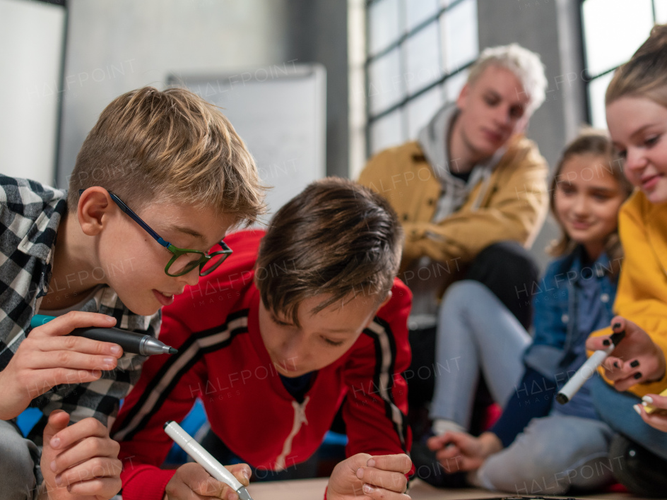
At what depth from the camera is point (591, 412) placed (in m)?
1.28

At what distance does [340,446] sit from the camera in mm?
1549

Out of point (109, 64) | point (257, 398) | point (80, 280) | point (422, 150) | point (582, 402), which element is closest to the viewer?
point (80, 280)

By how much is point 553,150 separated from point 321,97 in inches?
51.5

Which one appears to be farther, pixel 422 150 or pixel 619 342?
pixel 422 150

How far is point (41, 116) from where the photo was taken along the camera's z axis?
3075 millimetres

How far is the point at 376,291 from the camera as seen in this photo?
889mm

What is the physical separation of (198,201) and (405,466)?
38 centimetres

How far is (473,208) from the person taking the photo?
1.78 metres

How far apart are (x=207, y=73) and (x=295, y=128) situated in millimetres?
491

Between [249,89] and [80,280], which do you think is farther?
[249,89]

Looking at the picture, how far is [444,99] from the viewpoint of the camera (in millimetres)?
3031

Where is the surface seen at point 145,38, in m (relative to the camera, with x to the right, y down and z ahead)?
(-0.92, -1.04, 3.43)

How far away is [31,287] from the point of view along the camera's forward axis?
2.72ft

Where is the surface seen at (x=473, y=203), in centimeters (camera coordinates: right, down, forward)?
(36, -12, 181)

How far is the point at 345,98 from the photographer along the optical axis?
3588 millimetres

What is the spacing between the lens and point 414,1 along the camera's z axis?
3285 mm

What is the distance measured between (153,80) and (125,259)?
9.20 ft

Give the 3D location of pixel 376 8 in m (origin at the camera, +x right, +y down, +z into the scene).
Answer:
(0.22, -1.25, 3.60)

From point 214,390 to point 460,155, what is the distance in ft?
3.69

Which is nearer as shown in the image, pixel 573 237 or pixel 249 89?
pixel 573 237

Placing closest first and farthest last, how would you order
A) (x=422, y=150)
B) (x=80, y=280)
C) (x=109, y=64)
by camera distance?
1. (x=80, y=280)
2. (x=422, y=150)
3. (x=109, y=64)

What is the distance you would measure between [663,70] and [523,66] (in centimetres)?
73
